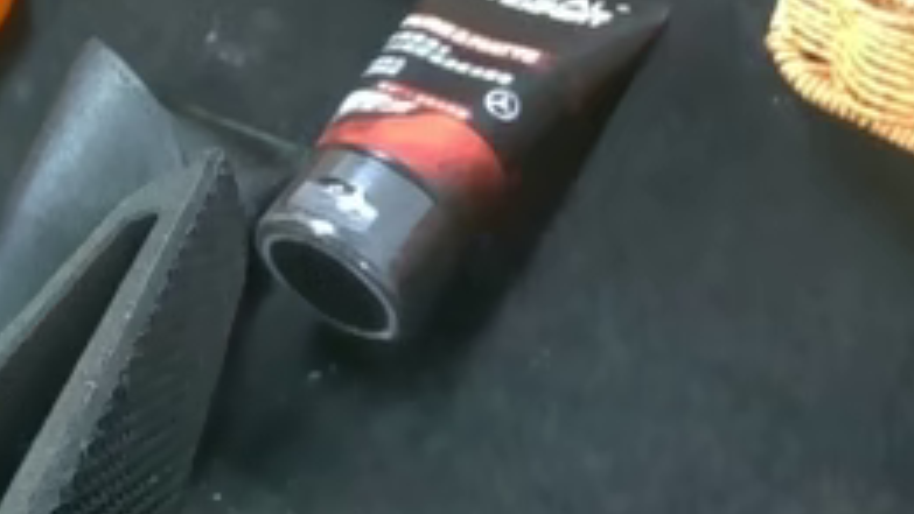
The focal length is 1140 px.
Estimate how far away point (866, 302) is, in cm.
29.5
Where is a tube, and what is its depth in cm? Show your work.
Location: (502, 61)
Opposite edges: (369, 69), (521, 183)
Apparent span = sqrt((521 - 369)^2 + (183 - 69)^2) = 190 px
True span ≈ 5.2 cm
Distance = focal length * true span / apparent span = 1140 * 5.2 / 190 = 31.2 cm
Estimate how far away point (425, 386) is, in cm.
30.7
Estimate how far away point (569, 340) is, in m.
0.305
